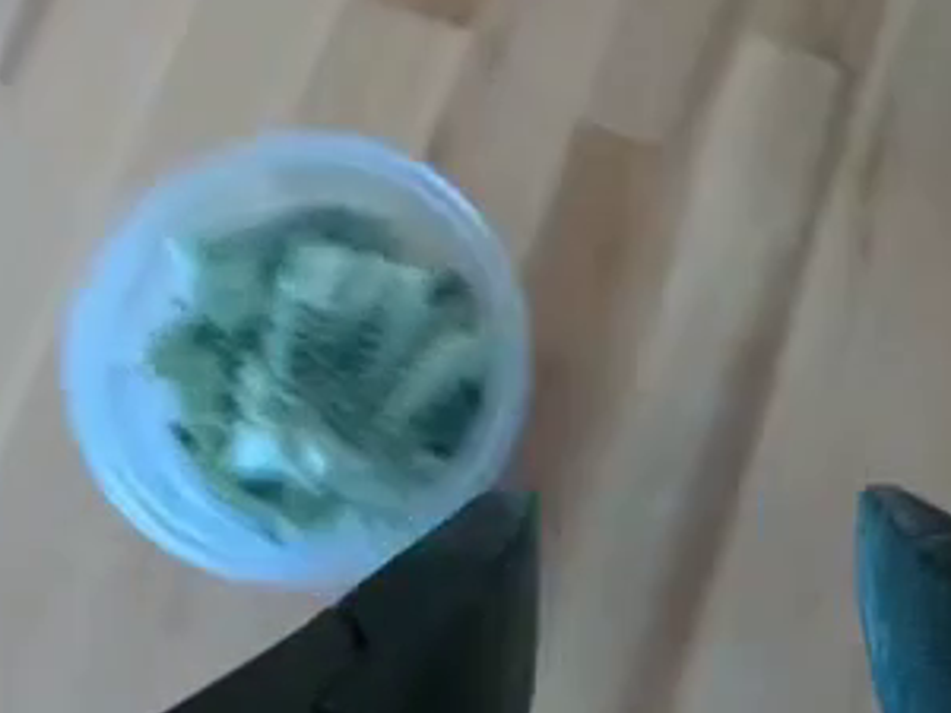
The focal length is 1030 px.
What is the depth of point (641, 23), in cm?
35.1
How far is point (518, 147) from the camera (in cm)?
34.1
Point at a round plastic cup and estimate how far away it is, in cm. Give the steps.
Pixel: (277, 175)
Edges: (103, 493), (483, 223)
Size in the image = √((483 - 103)² + (493 - 223)²) = 466 px
True size ≈ 11.0 cm
Depth = focal length · true size / size in the image = 1030 · 11.0 / 466 = 24.3 cm
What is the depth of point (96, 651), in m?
0.31
